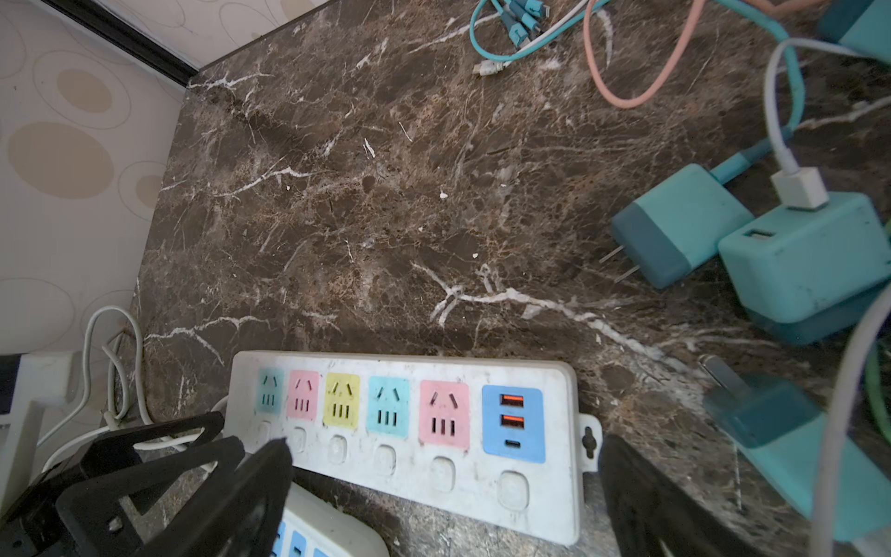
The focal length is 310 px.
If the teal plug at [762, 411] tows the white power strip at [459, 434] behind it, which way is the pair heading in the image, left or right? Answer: Right
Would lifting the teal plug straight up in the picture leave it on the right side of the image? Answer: Yes
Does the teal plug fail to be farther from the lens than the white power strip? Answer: Yes
